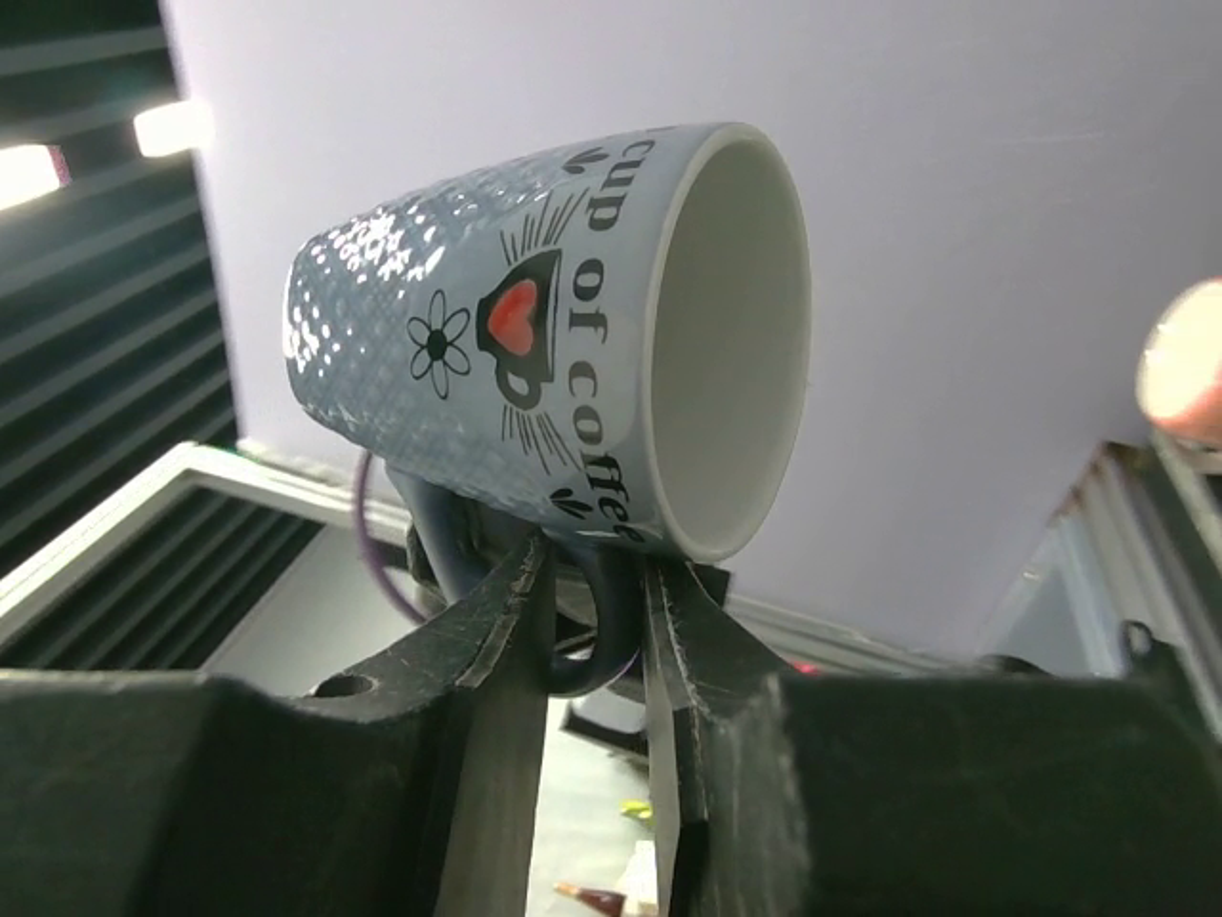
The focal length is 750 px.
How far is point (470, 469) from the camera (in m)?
0.13
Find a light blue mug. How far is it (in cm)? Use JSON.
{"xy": [562, 335], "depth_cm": 10.4}
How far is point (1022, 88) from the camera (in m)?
0.49
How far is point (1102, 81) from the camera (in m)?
0.47
